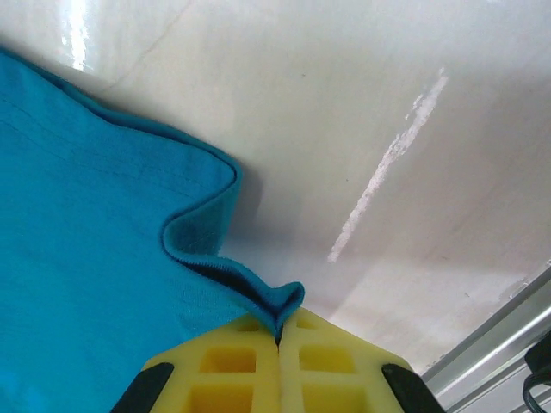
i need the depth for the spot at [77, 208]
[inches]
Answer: approx. 5.0 in
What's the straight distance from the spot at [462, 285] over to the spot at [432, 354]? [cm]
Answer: approx. 4.6 cm
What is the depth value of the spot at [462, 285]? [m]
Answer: approx. 0.131 m
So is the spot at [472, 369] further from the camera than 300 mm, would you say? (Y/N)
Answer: N
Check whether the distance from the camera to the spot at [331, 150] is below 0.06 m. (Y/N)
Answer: N
